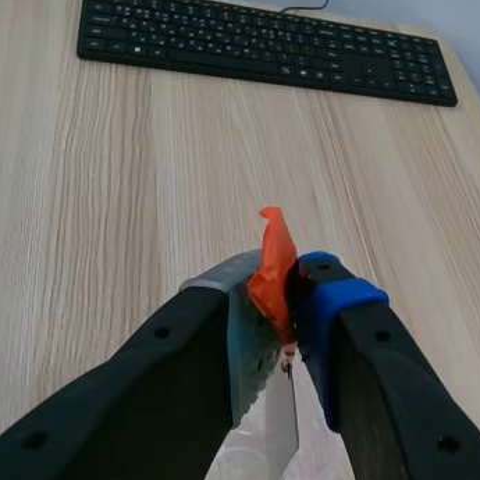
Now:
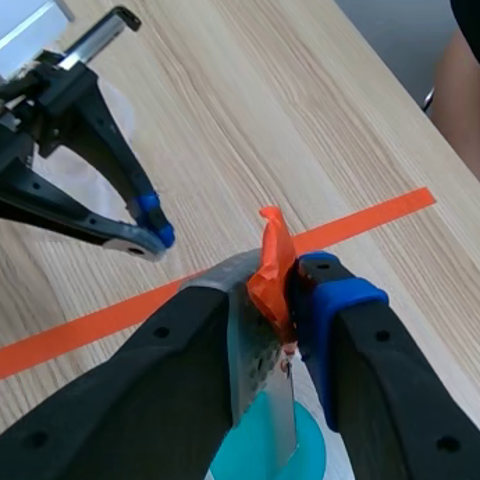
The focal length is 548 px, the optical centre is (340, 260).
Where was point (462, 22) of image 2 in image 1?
out of view
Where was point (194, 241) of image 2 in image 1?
out of view
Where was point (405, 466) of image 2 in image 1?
on the gripper
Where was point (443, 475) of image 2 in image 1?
on the gripper
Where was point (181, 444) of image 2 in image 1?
on the gripper
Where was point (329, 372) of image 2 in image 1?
on the gripper
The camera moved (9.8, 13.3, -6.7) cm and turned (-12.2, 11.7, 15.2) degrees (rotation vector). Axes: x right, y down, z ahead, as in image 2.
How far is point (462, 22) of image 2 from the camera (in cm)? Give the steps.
Same point in image 1: out of view, so can't triangulate
Depth by eye ≈ 67.4 cm
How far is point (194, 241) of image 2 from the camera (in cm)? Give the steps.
Same point in image 1: out of view, so can't triangulate
Depth by eye ≈ 42.7 cm
